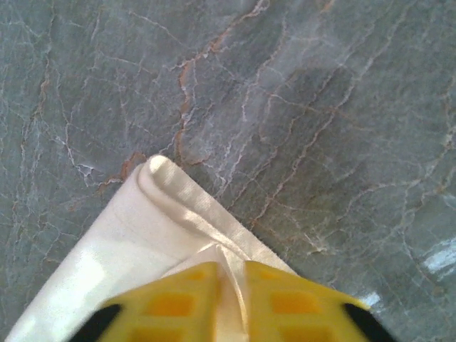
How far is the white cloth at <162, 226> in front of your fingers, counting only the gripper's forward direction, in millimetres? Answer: 21 mm.
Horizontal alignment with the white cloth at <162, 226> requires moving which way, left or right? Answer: Left.
